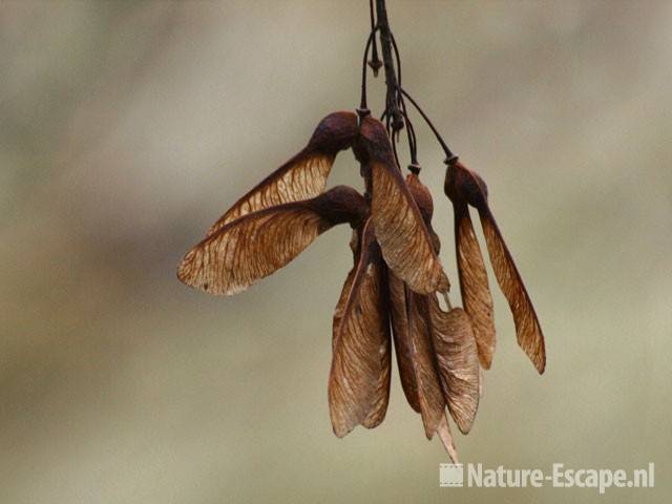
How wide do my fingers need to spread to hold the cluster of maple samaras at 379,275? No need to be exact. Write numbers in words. six centimetres
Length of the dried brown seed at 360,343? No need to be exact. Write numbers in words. three centimetres
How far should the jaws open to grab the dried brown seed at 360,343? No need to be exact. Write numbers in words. one centimetre
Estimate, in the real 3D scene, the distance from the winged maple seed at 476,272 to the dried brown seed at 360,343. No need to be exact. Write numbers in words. three centimetres
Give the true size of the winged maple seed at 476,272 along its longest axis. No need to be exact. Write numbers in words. four centimetres
